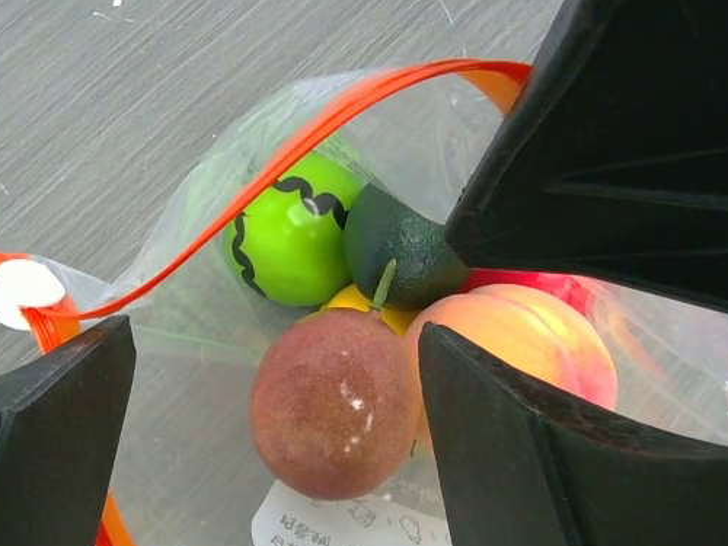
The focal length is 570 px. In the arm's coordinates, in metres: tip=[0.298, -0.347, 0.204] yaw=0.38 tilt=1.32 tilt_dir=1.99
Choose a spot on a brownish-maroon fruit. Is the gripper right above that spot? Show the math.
Brownish-maroon fruit: pixel (335, 399)
Spot straight below the gripper: (295, 378)
Offset right in the image: about 0.013 m
Offset up in the image: about -0.008 m
Image right, in the arm's axes = (cos(yaw), sin(yaw)) = (cos(0.38), sin(0.38)) = (0.929, 0.371)
Image up, in the arm's axes = (-sin(yaw), cos(yaw)) = (-0.371, 0.929)
Move = offset right * image right + offset up * image up = 0.013 * (0.929, 0.371) + (-0.008) * (-0.371, 0.929) = (0.015, -0.003) m
Goal = tip + move = (0.298, -0.347) + (0.015, -0.003) = (0.313, -0.350) m
Length of the move = sqrt(0.015^2 + (-0.003)^2) = 0.015 m
Lined up (within 0.02 m)? 0.015 < 0.02, so yes
